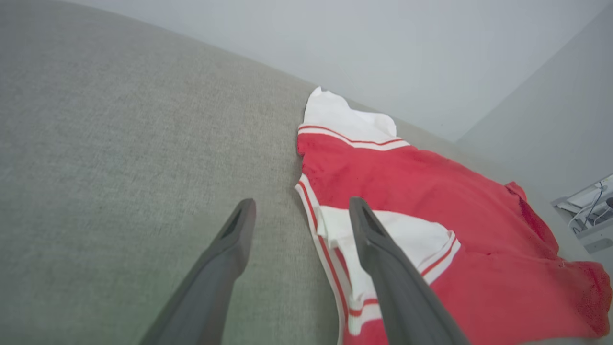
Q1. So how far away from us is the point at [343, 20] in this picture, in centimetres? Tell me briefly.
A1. The point at [343, 20] sits 48.2cm from the camera.

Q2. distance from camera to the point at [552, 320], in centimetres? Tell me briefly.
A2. The point at [552, 320] lies at roughly 23.4cm from the camera.

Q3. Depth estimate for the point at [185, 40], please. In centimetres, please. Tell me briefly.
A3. The camera is separated from the point at [185, 40] by 29.8cm.

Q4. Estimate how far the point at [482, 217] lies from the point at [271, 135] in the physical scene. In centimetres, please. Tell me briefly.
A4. Straight-line distance, the point at [271, 135] to the point at [482, 217]: 28.4cm.

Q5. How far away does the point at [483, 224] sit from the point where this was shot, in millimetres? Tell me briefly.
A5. From where the picture was taken, the point at [483, 224] is about 288mm away.

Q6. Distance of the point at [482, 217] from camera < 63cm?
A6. yes

